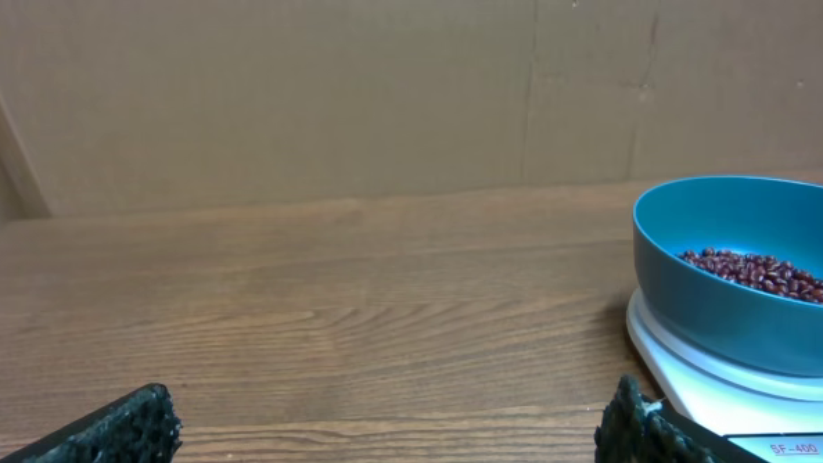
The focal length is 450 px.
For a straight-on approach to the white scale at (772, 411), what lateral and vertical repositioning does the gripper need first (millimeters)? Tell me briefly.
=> Go 219 mm to the right and 126 mm down.
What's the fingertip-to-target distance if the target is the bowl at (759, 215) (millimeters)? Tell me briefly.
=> I estimate 378 mm.
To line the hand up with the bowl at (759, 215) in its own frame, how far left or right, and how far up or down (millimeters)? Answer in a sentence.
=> The gripper should go 279 mm to the right and 54 mm down.
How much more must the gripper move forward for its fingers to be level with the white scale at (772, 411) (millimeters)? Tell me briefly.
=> Estimated 122 mm.
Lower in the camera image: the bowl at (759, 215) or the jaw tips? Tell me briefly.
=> In the camera image, the jaw tips appear lower than the bowl at (759, 215).
